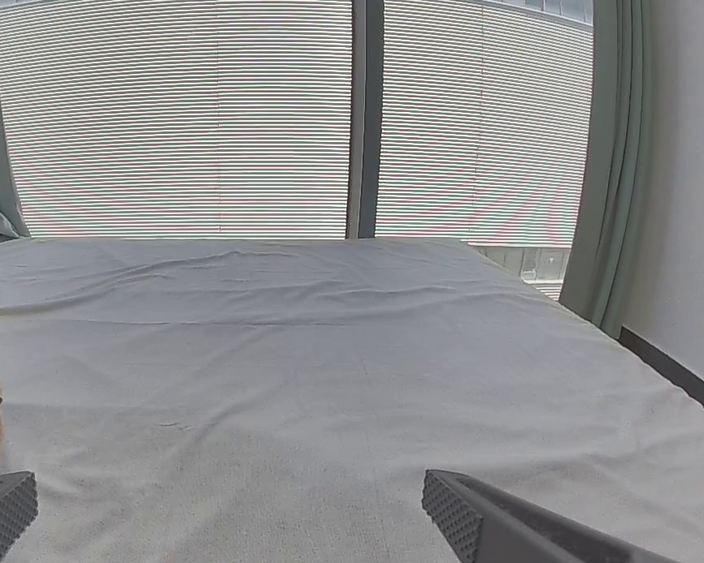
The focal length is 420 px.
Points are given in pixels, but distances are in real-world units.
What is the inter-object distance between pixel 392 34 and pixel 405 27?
5.8 cm

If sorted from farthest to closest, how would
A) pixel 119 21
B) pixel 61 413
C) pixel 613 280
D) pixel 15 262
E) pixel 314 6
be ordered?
pixel 613 280, pixel 314 6, pixel 119 21, pixel 15 262, pixel 61 413

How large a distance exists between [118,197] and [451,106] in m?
1.248

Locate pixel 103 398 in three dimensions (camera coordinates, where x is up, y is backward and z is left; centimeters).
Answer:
(-17.1, -50.8, 33.9)

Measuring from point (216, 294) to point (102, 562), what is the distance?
659mm

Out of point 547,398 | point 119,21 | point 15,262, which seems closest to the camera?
point 547,398

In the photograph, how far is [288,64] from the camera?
1378mm

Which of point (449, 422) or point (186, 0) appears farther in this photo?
point (186, 0)

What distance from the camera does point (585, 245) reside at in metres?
1.627

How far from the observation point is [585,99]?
5.120 ft

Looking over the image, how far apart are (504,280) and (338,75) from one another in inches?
35.52

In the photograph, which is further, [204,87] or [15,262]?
[204,87]

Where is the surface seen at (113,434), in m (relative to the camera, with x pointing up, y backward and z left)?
(-0.197, -0.449, 0.286)

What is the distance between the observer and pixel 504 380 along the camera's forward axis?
68.5 centimetres

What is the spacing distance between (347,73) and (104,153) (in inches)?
36.81

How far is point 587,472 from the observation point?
48.6 cm

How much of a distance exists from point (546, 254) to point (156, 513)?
1729mm

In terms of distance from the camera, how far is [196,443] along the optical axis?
465 millimetres

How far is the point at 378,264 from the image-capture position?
3.985 feet

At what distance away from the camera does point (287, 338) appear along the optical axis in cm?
74.8

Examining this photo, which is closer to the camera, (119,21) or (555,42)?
(119,21)

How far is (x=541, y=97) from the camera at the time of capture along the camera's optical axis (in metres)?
1.523

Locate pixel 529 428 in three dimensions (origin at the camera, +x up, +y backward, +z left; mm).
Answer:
(-197, -567, -249)
